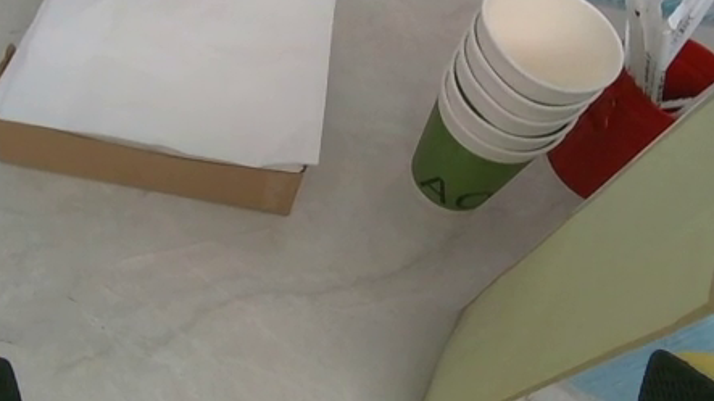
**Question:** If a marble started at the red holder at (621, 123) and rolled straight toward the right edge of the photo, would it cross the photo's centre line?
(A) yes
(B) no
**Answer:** B

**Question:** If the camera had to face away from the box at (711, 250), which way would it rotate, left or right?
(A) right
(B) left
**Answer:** B

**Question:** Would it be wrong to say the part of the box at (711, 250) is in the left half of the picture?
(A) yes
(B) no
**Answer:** A

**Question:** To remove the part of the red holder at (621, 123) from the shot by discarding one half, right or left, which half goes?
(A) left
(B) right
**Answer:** B

